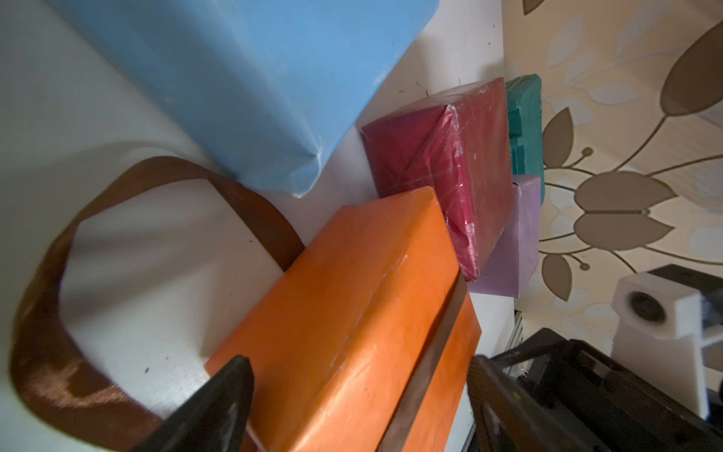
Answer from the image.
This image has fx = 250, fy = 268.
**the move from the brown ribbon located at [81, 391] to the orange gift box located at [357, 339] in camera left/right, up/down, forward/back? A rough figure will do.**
Right: 11 cm, up: 2 cm, forward: 0 cm

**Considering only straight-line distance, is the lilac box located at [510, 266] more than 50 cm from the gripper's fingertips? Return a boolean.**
False

